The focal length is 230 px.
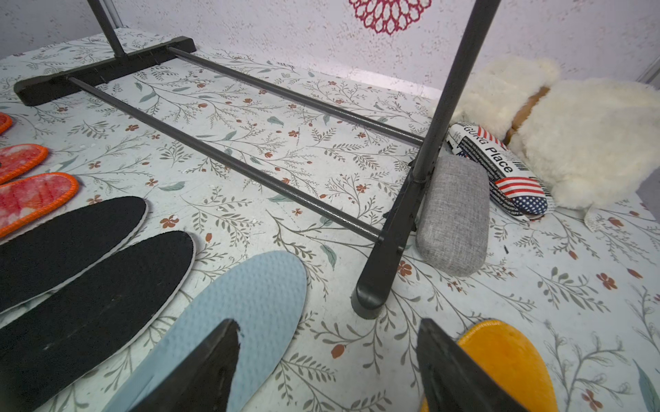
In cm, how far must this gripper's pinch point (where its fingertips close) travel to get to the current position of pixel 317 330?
10.5

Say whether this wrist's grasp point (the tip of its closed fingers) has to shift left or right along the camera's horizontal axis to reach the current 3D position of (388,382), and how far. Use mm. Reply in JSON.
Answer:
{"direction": "right", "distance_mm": 44}

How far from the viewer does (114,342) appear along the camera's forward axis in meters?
0.17

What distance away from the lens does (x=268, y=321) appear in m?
0.19

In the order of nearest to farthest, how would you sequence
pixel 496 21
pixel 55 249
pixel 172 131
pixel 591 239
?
1. pixel 55 249
2. pixel 591 239
3. pixel 172 131
4. pixel 496 21

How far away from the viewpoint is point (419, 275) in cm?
22.5

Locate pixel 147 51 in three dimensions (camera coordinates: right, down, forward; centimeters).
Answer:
(-37.3, -29.1, 47.6)

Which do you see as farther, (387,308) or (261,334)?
(387,308)

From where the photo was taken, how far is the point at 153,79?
1.467 feet

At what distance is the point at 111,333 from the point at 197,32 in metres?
0.69

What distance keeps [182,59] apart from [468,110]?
586mm

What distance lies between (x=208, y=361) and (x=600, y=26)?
2.120ft

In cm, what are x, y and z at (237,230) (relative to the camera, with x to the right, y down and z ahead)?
(-9.5, 2.8, 24.3)

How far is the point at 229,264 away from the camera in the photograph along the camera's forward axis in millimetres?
220

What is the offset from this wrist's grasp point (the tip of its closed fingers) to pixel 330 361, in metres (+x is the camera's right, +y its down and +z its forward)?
(0.002, 0.063, 0.080)

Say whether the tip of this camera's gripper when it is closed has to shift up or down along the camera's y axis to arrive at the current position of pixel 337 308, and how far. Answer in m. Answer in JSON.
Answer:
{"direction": "down", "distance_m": 0.036}

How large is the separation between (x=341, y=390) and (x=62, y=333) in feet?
0.69

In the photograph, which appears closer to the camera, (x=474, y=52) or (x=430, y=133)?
(x=474, y=52)

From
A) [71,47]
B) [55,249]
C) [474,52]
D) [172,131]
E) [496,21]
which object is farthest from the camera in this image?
[71,47]

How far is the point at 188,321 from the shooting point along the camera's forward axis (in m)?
0.19

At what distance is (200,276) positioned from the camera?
0.21 metres

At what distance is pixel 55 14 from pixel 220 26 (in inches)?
15.64

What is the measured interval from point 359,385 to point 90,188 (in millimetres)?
341

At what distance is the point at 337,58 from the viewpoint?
0.54 metres

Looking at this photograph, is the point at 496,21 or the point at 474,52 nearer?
the point at 474,52

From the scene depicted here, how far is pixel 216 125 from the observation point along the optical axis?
0.36 metres

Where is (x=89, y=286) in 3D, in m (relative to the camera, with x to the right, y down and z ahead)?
(-0.199, 0.066, 0.193)
